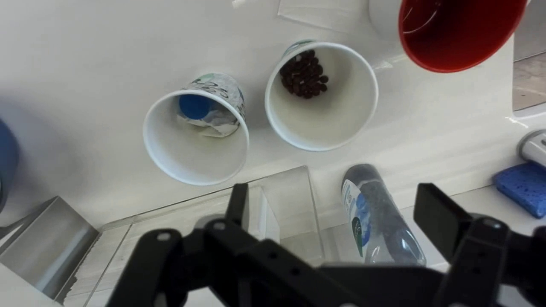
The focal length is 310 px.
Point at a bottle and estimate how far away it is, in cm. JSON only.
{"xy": [385, 241], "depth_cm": 29.5}
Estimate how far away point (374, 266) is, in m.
0.098
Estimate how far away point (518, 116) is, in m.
0.377
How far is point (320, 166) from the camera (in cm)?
40.9
